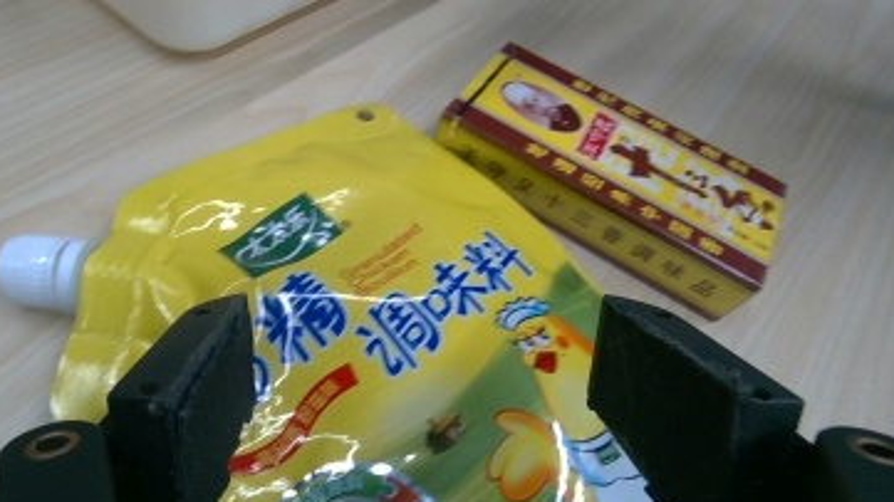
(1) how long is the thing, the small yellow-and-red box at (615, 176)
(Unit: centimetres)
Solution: Estimated 11.9 cm.
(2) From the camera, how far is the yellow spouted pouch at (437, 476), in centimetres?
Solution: The camera is 12.8 cm from the yellow spouted pouch at (437, 476).
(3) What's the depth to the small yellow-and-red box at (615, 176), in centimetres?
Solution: I'd say 18.7 cm.
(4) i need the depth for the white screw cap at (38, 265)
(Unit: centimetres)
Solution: 14.1 cm.
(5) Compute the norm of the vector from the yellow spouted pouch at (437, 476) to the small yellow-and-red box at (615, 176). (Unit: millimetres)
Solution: 124 mm
